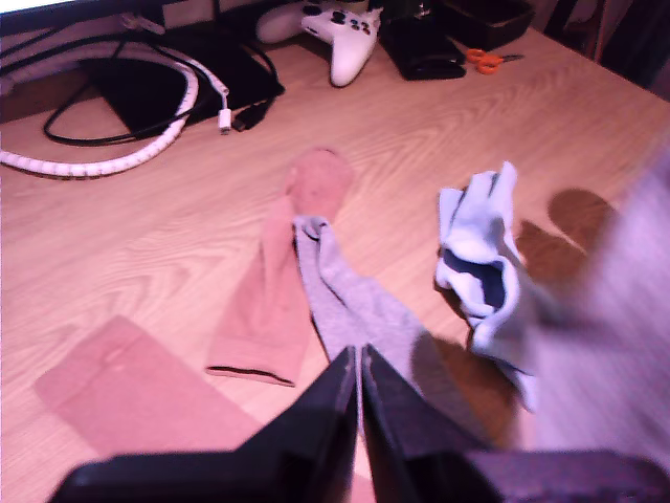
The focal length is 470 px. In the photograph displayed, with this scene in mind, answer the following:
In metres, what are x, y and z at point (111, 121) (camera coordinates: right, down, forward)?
(-0.240, -0.141, 0.495)

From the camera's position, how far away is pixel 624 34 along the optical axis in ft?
5.501

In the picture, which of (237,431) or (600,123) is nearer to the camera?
(237,431)

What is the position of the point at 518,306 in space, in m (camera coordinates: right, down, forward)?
(0.135, 0.038, 0.364)

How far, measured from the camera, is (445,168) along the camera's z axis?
0.514m

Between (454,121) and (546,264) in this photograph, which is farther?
(454,121)

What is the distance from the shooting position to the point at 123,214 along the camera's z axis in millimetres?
421

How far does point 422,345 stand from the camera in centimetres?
36.7

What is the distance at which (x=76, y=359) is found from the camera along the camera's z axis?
31.7cm

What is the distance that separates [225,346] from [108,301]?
0.108 meters

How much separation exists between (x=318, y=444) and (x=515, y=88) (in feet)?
2.133

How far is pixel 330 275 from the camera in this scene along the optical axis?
381 millimetres

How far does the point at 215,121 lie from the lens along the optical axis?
517 mm

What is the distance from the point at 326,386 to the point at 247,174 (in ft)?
1.289

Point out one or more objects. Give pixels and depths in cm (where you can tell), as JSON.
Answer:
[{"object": "white coiled cable", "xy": [108, 166]}, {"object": "pale blue sock", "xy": [476, 263], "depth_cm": 40.6}, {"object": "salmon-pink sock", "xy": [284, 284], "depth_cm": 37.8}, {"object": "grey-lilac sock", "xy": [351, 299], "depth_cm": 37.8}, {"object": "white game controller", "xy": [345, 43], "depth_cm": 57.3}]

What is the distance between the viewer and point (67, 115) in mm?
492

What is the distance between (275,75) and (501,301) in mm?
377

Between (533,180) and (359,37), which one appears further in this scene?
(359,37)
